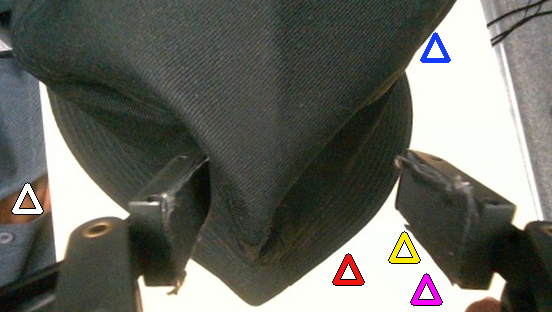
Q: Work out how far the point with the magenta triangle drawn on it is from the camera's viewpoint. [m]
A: 0.361
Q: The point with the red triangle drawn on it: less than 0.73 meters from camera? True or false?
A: true
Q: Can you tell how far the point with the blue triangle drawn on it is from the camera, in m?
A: 0.402
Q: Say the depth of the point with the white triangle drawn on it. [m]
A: 0.338
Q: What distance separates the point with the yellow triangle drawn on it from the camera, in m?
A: 0.365
